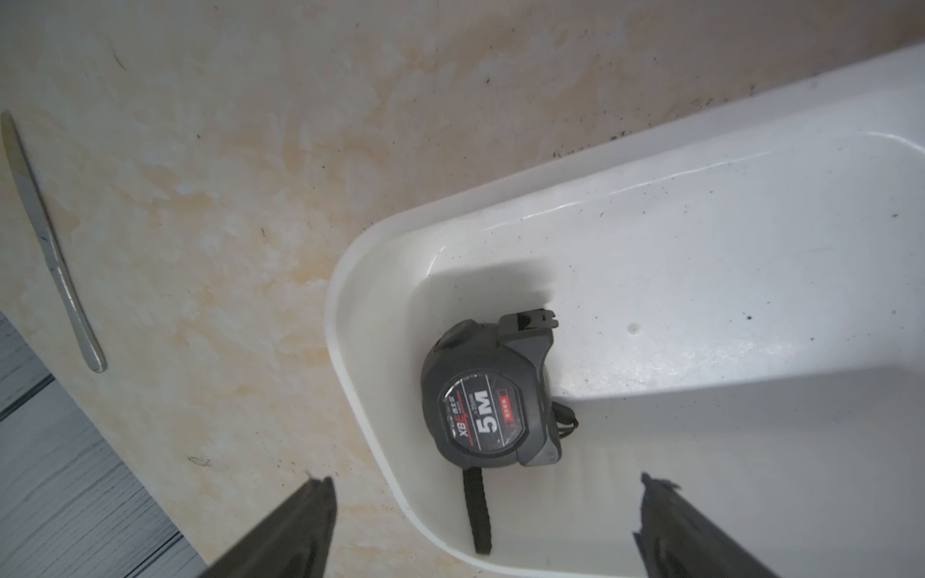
Looking at the wrist camera feed, what's the up/down separation between the white rounded plastic storage box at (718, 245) and the gripper's pointing line in cm? Reply in plain English.
Just 4.8 centimetres up.
Please estimate how far the black tape measure lies ahead of the gripper tips along its pointing axis. [cm] Reply in plain English.
Close to 4.9 centimetres.
Teleop check — nudging the hand 4.2 centimetres forward, would it still be short of the white rounded plastic storage box? Yes or no?
yes
Lateral offset direction of the white rounded plastic storage box relative to the TCP: left or right? Reply in plain English.
That's right.
Gripper pointing at the black tape measure with under 3.6 centimetres of offset from its axis? Yes or no?
yes
